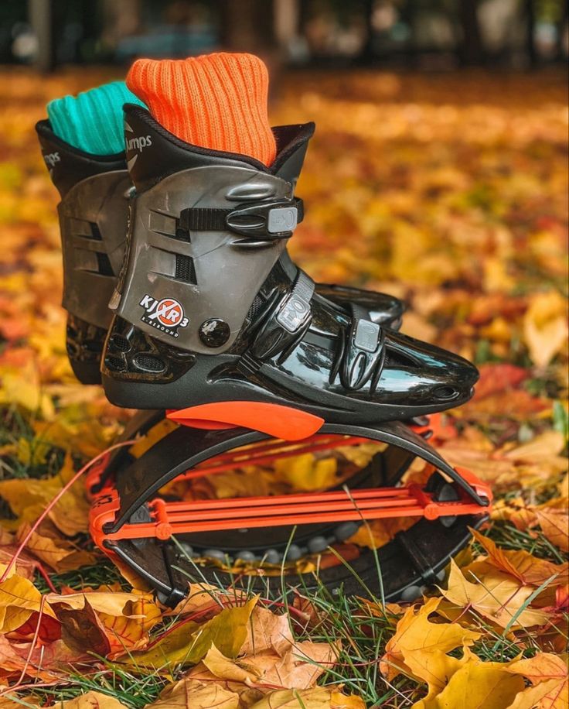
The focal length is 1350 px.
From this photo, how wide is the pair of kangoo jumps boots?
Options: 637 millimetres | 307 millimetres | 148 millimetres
307 millimetres
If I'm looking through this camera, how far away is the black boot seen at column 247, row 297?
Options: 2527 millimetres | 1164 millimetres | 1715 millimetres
1164 millimetres
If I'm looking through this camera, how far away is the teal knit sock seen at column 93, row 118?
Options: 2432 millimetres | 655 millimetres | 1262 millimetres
1262 millimetres
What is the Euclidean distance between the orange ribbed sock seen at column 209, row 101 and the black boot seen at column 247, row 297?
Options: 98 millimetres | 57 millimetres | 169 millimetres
169 millimetres
